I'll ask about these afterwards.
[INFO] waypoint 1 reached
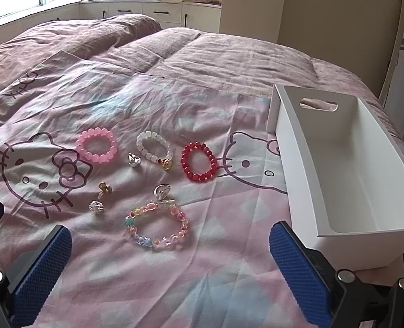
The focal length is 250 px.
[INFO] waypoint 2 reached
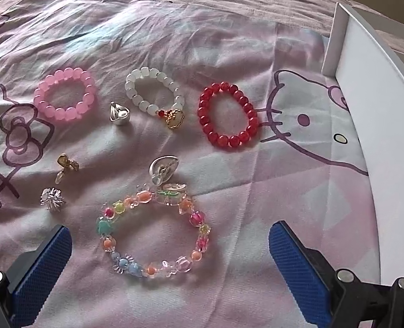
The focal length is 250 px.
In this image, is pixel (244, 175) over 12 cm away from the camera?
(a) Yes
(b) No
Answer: a
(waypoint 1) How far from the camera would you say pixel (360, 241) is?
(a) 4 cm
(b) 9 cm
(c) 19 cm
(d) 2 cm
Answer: c
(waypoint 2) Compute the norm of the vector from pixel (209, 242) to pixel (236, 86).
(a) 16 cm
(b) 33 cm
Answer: a
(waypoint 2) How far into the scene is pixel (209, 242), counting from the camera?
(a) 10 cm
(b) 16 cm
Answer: b
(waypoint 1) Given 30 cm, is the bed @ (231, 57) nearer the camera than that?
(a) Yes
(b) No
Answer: b
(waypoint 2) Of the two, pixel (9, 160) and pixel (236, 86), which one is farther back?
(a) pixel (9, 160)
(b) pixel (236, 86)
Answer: b
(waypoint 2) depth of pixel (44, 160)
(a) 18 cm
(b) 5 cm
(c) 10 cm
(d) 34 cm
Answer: a
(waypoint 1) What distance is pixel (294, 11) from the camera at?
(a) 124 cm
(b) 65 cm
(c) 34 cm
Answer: a
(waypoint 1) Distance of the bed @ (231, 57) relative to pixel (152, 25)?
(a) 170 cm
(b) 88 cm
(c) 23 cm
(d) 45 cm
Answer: d
